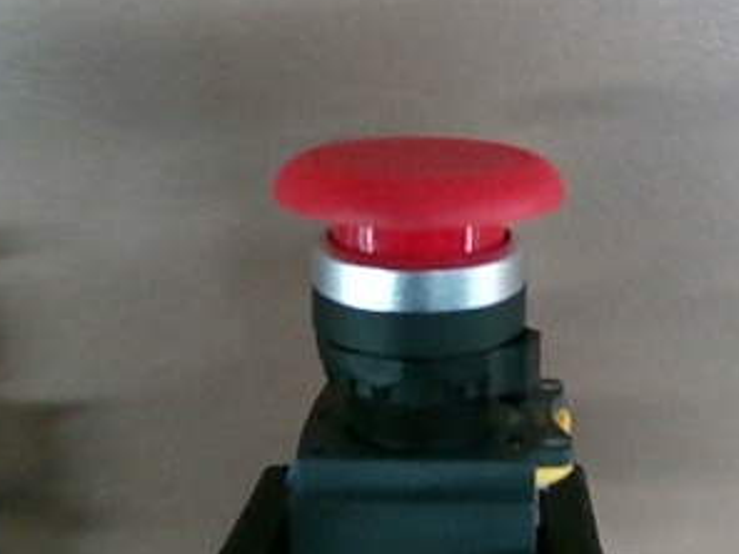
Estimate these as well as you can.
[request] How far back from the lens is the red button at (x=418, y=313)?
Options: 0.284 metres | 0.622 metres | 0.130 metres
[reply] 0.130 metres
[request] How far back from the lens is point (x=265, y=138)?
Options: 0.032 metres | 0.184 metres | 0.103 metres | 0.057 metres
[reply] 0.184 metres
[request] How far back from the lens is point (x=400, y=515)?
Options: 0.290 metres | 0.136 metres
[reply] 0.136 metres
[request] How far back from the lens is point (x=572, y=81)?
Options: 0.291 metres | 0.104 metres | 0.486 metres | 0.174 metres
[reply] 0.174 metres
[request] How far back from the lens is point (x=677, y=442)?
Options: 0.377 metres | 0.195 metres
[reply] 0.195 metres
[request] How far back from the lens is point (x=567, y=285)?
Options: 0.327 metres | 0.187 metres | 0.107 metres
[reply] 0.187 metres
